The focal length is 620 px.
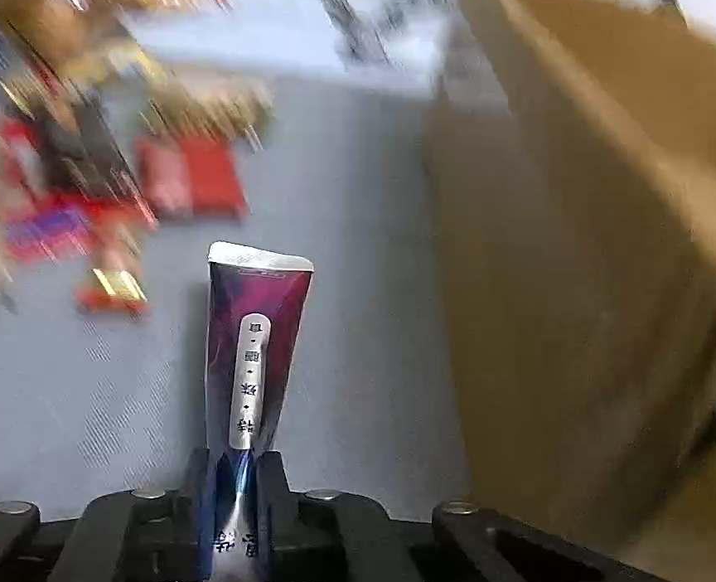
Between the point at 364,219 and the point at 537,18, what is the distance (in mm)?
190

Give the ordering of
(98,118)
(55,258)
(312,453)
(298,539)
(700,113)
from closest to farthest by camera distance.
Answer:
1. (298,539)
2. (312,453)
3. (55,258)
4. (98,118)
5. (700,113)

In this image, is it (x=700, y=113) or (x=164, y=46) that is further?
(x=164, y=46)

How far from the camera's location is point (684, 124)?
1.308 feet

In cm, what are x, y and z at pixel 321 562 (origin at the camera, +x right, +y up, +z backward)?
(-0.4, -4.1, -8.7)

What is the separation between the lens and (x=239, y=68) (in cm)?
44.4

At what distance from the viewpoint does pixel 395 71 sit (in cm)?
49.2

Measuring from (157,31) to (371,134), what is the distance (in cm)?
26.2

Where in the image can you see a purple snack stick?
(256,346)

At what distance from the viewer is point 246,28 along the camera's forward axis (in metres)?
0.53

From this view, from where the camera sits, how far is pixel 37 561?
0.07 meters

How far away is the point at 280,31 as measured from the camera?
53.6cm

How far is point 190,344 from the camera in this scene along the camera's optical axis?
0.704ft

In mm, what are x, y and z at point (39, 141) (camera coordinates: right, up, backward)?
(-160, 80, -281)

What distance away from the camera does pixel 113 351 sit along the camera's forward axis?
8.03 inches

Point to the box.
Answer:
(616, 230)

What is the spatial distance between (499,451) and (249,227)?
0.16 m

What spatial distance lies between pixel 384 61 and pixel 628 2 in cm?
22.8

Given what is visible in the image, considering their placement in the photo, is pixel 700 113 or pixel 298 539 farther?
pixel 700 113
